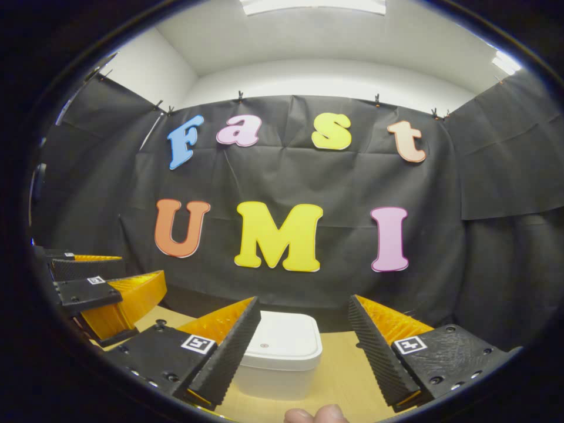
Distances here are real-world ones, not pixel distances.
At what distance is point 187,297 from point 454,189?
1383 millimetres

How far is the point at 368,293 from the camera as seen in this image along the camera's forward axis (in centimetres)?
64.1

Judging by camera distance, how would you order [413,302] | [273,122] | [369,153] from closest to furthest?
1. [413,302]
2. [369,153]
3. [273,122]

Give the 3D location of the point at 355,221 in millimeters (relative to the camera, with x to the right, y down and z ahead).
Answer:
(285, 41, 716)

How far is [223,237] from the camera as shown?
778 mm

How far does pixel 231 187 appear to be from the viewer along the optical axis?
0.831 metres

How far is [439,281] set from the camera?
57.3cm

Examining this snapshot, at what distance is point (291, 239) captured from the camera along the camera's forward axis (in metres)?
0.731

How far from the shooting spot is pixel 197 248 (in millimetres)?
782

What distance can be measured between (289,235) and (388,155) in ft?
1.956

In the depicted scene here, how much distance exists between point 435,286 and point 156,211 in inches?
54.20

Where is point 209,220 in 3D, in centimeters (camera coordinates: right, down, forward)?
(-32.0, 3.5, 80.7)

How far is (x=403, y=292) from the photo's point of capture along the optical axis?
60.8 centimetres

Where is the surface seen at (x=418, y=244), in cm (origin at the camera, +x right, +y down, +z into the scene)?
(55.1, 13.7, 62.9)

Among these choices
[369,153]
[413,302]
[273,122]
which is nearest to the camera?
[413,302]

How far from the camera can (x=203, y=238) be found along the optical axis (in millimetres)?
790

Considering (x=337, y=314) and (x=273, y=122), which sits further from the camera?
(x=273, y=122)

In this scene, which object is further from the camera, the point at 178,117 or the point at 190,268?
the point at 178,117

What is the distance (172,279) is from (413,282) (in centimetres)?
109.0

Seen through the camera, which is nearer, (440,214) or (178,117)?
(440,214)

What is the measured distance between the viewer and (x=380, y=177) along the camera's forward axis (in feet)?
2.415

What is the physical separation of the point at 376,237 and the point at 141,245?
43.64 inches

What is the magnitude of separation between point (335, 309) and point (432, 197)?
68.2cm
